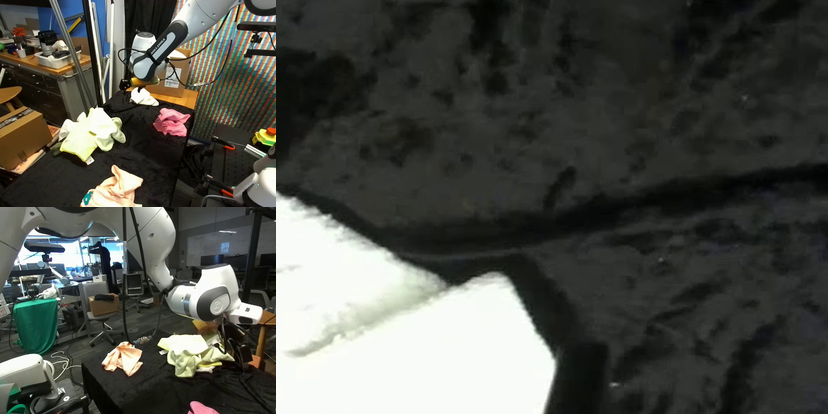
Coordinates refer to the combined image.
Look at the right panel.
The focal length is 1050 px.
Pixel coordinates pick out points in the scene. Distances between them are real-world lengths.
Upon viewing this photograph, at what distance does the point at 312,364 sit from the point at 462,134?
0.083 m

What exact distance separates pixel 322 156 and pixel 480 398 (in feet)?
0.297

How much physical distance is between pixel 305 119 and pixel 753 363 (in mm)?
178

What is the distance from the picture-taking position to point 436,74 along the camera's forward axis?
12.68 inches

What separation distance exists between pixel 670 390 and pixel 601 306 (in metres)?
0.049

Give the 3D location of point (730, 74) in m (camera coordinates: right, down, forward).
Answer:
(0.055, -0.040, 0.316)

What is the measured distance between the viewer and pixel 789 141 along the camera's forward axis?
0.329 m

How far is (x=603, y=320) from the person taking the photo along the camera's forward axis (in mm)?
372

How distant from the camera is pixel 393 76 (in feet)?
1.057

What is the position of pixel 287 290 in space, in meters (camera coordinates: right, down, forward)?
(-0.079, 0.025, 0.330)

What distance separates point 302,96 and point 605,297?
0.392ft

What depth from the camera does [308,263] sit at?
1.094 feet

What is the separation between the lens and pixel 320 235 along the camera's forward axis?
0.335 m

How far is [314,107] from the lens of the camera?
32.9 centimetres

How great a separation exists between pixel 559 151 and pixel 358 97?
0.062 m

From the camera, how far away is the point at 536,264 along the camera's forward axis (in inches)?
14.14

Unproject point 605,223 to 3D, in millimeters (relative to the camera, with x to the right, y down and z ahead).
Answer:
(18, 5, 346)

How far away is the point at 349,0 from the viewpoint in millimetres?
310
